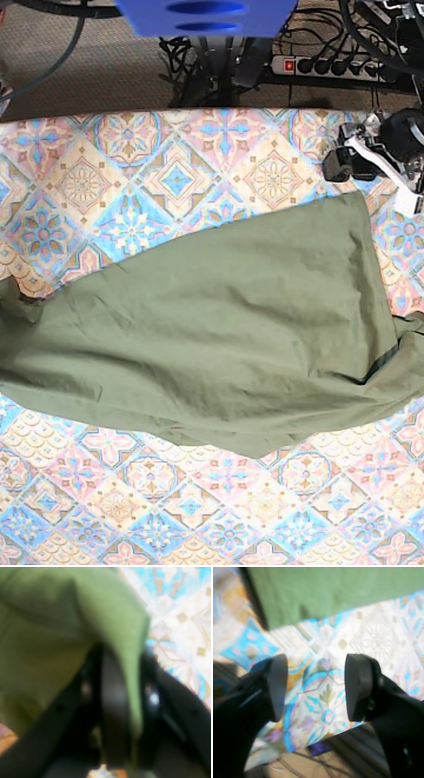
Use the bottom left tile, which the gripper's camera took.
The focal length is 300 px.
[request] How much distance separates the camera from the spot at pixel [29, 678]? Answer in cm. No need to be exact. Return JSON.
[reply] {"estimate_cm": 18}
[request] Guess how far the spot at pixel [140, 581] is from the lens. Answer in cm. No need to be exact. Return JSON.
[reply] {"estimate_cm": 25}
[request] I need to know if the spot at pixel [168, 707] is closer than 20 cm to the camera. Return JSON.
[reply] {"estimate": true}
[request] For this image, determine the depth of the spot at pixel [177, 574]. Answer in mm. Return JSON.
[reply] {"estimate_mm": 251}
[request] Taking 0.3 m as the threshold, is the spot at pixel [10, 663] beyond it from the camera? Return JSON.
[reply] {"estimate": false}
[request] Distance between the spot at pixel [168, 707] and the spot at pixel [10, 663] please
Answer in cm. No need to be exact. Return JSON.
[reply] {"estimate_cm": 13}
